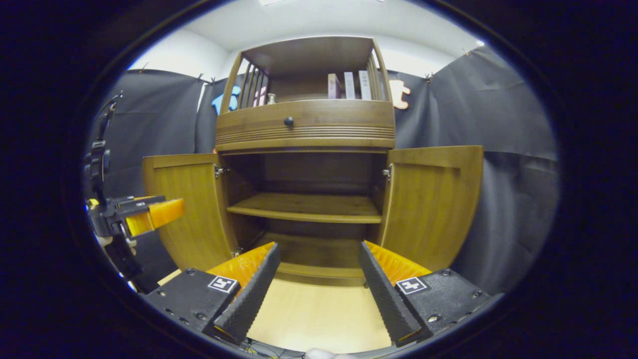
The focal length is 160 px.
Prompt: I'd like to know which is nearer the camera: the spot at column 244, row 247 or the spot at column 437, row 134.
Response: The spot at column 244, row 247.

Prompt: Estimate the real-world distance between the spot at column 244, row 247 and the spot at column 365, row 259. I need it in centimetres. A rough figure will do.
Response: Approx. 68 cm.

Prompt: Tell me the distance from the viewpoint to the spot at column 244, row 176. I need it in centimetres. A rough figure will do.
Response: Approx. 65 cm.

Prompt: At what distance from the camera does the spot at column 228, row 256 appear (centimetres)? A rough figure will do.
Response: Approx. 50 cm.

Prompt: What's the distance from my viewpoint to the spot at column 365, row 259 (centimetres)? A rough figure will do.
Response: Approx. 12 cm.

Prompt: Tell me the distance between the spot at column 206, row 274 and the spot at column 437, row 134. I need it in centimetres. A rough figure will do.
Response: Approx. 129 cm.

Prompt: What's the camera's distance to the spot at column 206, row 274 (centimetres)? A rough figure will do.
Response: Approx. 7 cm.

